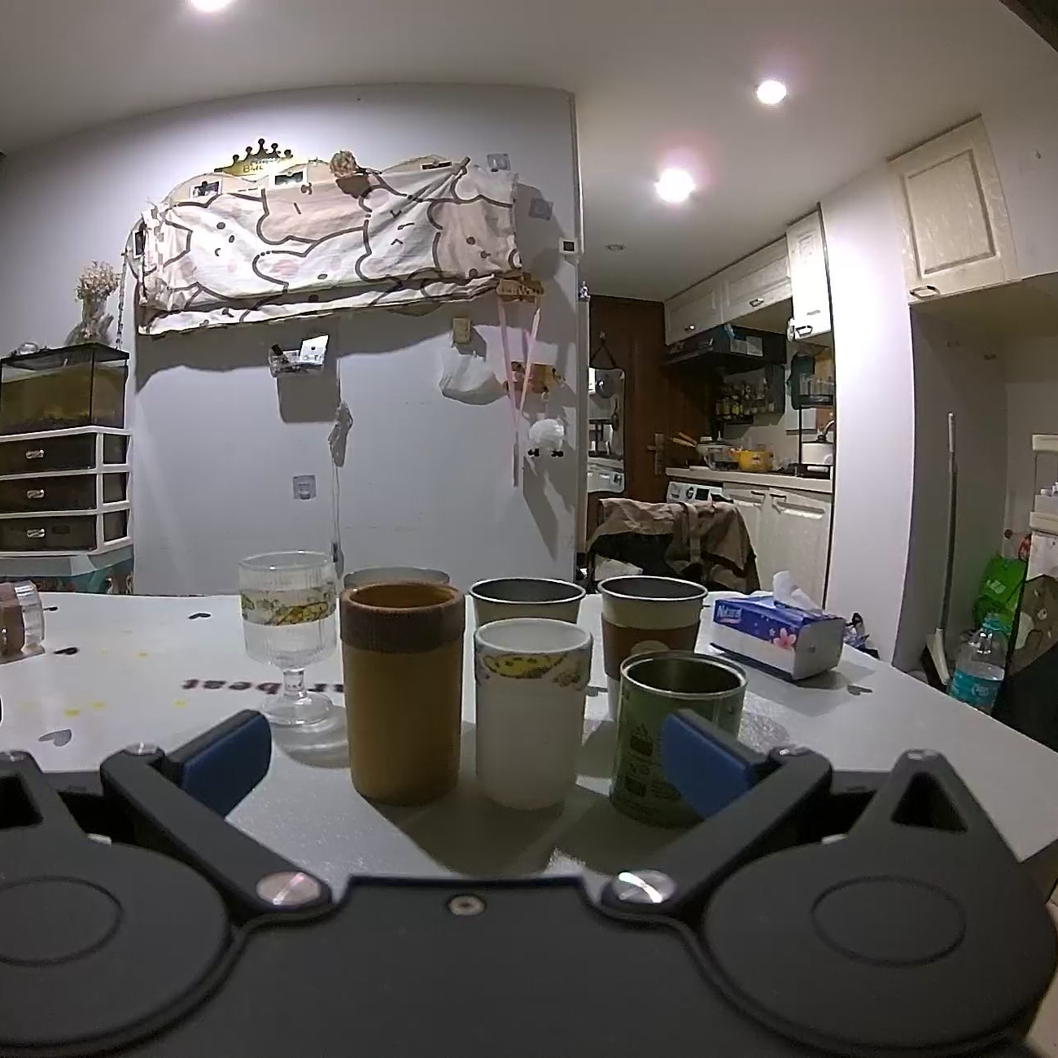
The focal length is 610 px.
If this image were projected onto a thin translucent screen, which side of the white mug located at (x=532, y=662) would the tissue pack located at (x=790, y=640) seem to be on, right or left, to someone standing behind the screen? -> left
To switch this shot from landscape to portrait, suppose you rotate it a quarter turn to the left, counterclockwise. Would the white mug located at (x=532, y=662) then sit below or above the tissue pack located at (x=790, y=640)? -> below
If I tell someone to run a cable straight from the camera to one object, which needs less cable, the tissue pack located at (x=790, y=640) or the green can located at (x=641, y=798)? -> the green can
First claim: the white mug located at (x=532, y=662) is not nearer the camera than the tissue pack located at (x=790, y=640). Second claim: the tissue pack located at (x=790, y=640) is not nearer the camera than the white mug located at (x=532, y=662). Which is mistaken, the second claim or the first claim? -> the first claim
